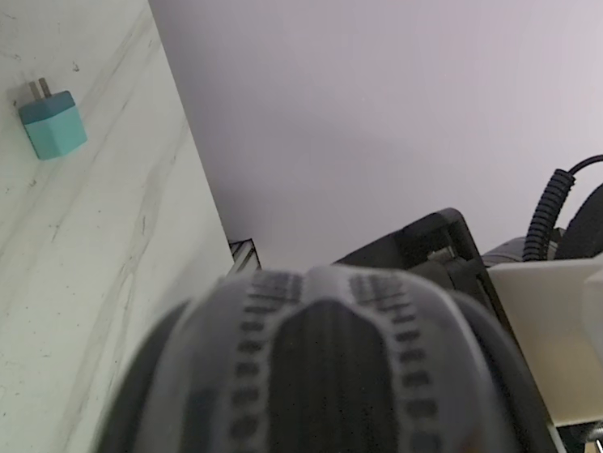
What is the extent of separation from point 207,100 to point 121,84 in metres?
0.206

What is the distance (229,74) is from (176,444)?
763 millimetres

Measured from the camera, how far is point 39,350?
1.514 ft

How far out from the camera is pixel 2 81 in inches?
18.02

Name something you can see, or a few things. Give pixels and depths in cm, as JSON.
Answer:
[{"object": "teal adapter", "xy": [53, 126], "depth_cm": 46.9}]

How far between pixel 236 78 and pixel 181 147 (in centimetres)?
13.7

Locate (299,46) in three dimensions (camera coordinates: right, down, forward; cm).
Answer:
(-0.2, -24.1, 75.0)

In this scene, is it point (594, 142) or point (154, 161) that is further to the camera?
point (594, 142)

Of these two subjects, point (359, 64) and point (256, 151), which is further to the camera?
point (256, 151)

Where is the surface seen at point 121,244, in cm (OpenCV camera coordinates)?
(-17.7, 1.1, 57.5)

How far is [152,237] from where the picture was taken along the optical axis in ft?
2.056

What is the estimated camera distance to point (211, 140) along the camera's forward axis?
0.834 m

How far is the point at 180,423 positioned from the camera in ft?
0.224

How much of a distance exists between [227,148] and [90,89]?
0.290 meters

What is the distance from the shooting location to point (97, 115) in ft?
1.865

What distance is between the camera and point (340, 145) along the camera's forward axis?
796 mm

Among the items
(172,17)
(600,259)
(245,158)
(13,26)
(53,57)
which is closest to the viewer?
(600,259)

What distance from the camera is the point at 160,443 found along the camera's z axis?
0.069 m
